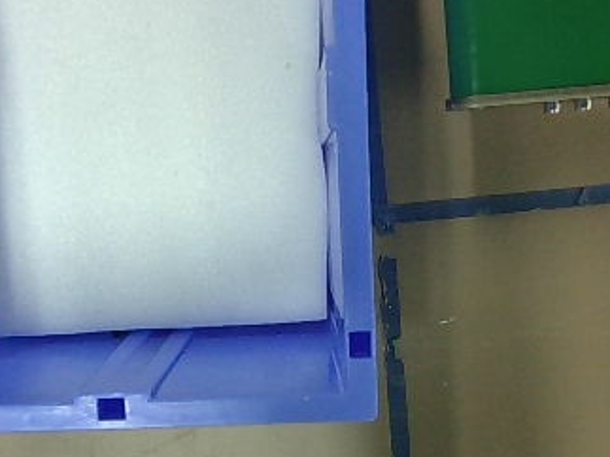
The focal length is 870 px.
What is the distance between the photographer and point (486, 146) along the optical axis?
457 millimetres

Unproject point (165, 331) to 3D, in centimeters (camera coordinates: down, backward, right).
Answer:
(5.2, -43.8, -7.1)

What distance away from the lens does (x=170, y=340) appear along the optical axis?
0.419 metres

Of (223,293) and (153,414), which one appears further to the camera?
(223,293)

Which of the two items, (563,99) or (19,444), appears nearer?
(563,99)

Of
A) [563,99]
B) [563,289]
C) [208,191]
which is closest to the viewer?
[563,99]

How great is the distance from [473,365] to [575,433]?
67 millimetres

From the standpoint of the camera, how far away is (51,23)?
1.383 ft

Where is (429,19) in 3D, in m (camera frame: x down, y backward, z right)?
(-0.105, -0.453, 0.063)

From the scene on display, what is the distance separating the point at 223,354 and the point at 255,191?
0.269 feet

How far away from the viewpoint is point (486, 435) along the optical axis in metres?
0.468

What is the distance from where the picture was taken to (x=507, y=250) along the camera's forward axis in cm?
46.1

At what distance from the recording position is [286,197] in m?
0.426

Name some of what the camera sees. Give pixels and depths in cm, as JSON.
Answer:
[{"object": "white foam liner", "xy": [133, 82], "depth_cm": 42.3}]

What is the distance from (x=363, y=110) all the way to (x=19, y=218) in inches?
7.72

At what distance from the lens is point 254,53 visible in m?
0.423

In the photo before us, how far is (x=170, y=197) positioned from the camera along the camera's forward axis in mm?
426

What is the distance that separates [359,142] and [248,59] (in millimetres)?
124
